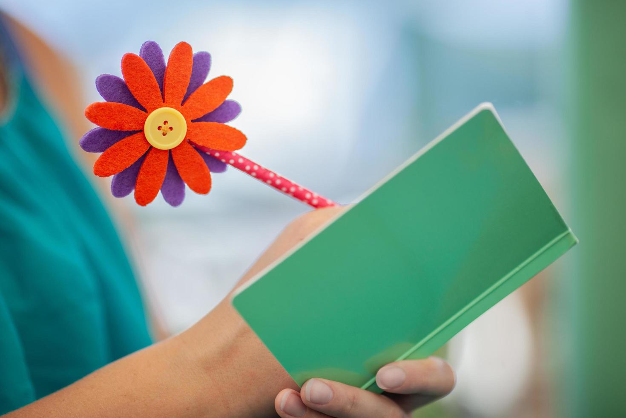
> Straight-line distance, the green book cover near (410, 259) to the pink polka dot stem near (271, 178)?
Close to 84 mm.
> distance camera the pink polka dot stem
Depth: 333 mm.
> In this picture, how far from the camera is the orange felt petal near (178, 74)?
Somewhere near 310 mm.
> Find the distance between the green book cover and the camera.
I'd estimate 290 mm.
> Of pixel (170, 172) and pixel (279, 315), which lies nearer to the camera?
Looks like pixel (279, 315).
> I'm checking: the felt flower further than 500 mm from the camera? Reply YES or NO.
NO.
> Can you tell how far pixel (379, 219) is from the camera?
I'd say 275 mm.
